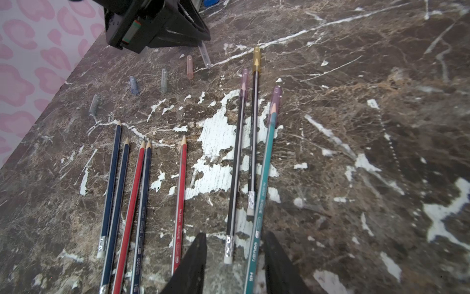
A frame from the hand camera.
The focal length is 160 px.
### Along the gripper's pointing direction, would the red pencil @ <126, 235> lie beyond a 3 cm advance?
Yep

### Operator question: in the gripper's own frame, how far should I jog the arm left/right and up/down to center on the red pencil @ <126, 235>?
Left 11.2 cm and down 6.4 cm

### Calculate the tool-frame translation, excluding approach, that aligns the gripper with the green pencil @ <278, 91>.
Right 4.9 cm and up 5.8 cm

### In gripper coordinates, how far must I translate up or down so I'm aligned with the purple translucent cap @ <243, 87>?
Up 5.9 cm

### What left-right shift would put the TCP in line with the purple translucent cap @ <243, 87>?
Right 1.2 cm

